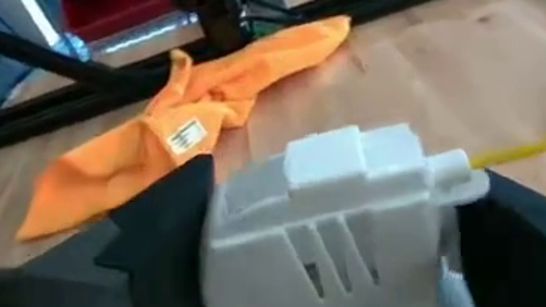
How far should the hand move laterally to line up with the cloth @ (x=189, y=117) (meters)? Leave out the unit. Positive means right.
-0.106
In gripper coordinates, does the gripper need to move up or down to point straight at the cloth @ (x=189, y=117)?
down
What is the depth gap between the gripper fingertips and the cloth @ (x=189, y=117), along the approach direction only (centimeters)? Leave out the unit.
30.8
